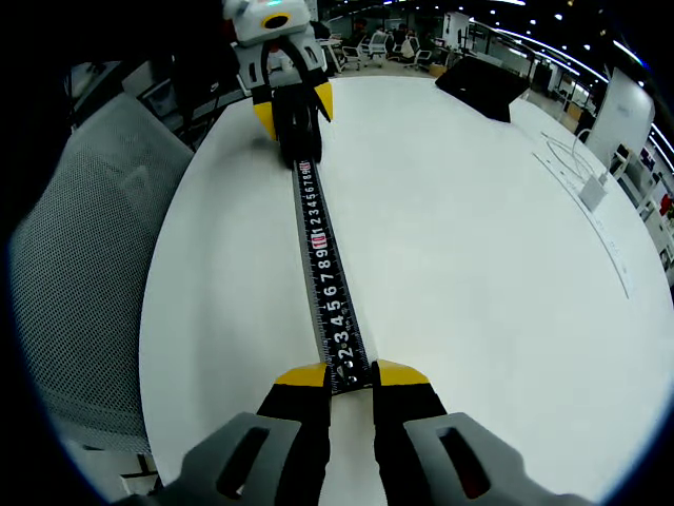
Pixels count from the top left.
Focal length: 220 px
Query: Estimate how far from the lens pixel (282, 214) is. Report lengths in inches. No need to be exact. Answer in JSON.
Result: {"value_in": 8}
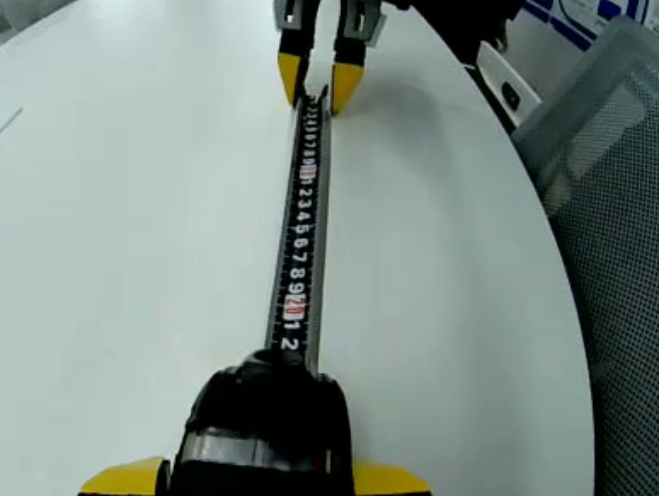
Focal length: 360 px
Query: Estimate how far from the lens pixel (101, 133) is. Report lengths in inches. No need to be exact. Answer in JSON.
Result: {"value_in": 11}
